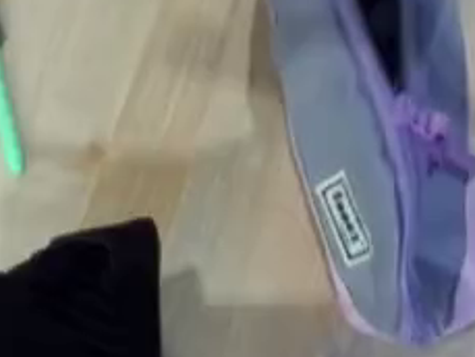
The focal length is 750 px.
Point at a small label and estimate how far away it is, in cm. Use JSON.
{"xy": [334, 187], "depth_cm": 31.5}
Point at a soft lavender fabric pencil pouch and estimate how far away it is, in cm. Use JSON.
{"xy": [339, 15], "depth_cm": 29.9}
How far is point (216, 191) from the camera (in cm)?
39.9
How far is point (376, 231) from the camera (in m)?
0.298
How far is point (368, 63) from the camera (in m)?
0.293
